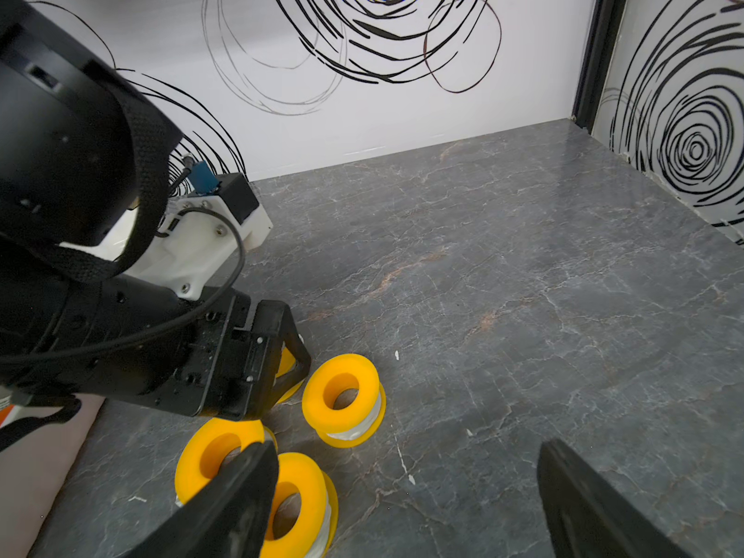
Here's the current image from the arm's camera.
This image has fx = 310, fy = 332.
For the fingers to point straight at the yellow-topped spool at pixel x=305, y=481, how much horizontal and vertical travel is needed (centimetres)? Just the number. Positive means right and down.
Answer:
-6.2, +10.0
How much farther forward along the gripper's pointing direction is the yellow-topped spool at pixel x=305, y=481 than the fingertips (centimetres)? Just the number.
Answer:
5.5
